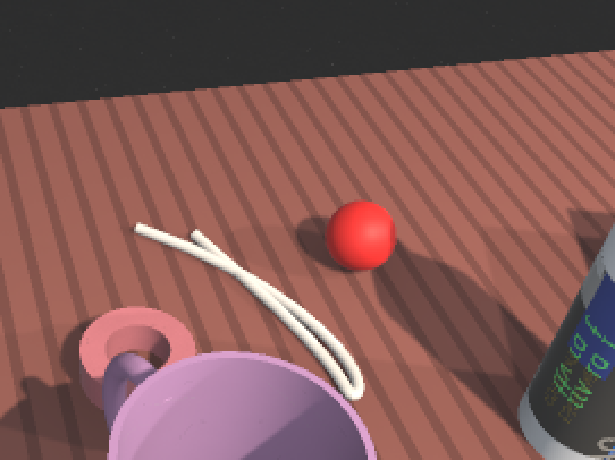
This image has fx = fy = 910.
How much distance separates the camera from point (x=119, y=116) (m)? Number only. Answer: 0.61
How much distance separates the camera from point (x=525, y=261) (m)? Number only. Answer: 0.56
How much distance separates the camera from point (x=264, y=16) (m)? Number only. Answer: 2.27
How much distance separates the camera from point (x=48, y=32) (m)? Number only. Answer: 2.07
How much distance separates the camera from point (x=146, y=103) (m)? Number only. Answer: 0.63
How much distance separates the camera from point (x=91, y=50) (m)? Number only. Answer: 2.04
